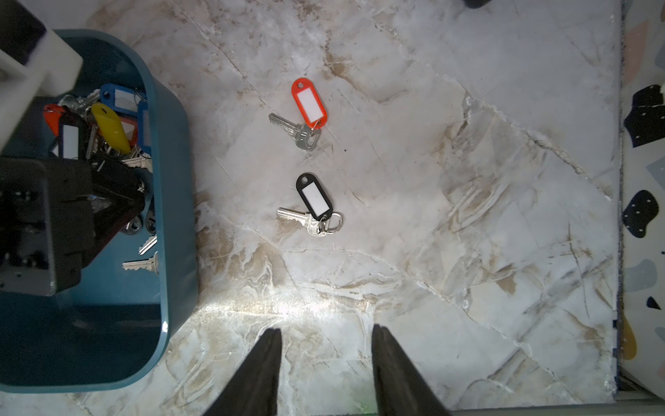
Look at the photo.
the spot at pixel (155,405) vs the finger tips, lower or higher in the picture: lower
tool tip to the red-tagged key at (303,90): 20.6 cm
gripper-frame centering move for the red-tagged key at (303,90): 2.6 cm to the left / 8.1 cm up
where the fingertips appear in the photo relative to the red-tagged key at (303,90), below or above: below
